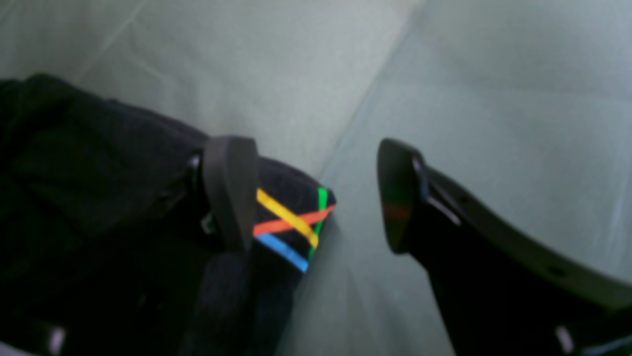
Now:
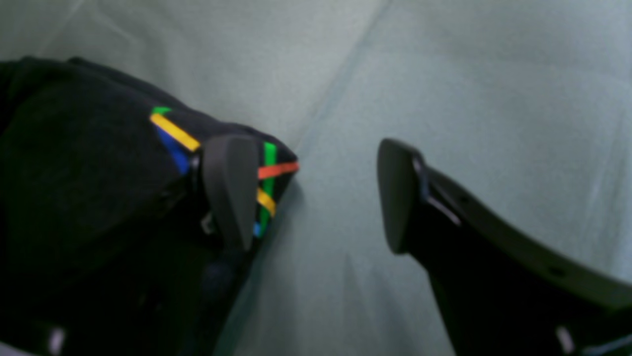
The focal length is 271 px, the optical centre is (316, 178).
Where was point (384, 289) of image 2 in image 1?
[413, 317]
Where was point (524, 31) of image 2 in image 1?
[536, 59]
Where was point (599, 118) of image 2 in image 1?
[616, 142]
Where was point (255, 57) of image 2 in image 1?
[279, 92]
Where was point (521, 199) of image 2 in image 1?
[543, 224]
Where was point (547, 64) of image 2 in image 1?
[561, 90]
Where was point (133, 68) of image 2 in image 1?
[165, 106]
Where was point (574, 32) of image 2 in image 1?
[586, 59]
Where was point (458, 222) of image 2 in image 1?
on the gripper
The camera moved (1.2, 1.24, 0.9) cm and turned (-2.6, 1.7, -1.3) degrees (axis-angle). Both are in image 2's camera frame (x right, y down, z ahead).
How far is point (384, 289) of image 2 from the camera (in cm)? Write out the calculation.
Same point in image 1: (413, 317)
Lens distortion: small
Corrected for the turn = (413, 317) rotated by (2.6, -1.7, 1.3) degrees = (399, 303)
Disparity in x = 399 - 384 = 15 px
Pixels from centre = 399 - 316 = 83 px
Depth = (focal length · move right - pixels from centre · move ahead) / disparity = (271 · 1.2 - 83 · 0.9) / 15 = (325.2 - 74.7) / 15 = 250.5 / 15 = 16.7 cm
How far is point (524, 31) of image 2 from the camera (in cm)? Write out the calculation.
Same point in image 1: (536, 59)
Lens distortion: small
Corrected for the turn = (536, 59) rotated by (2.6, -1.7, 1.3) degrees = (530, 52)
Disparity in y = 52 - 31 = 21 px
Pixels from centre = 52 - 178 = -126 px
Depth = (focal length · move down - pixels from centre · move ahead) / disparity = (271 · 1.24 - (-126) · 0.9) / 21 = (336.04 - (-113.4)) / 21 = 449.44 / 21 = 21.4 cm
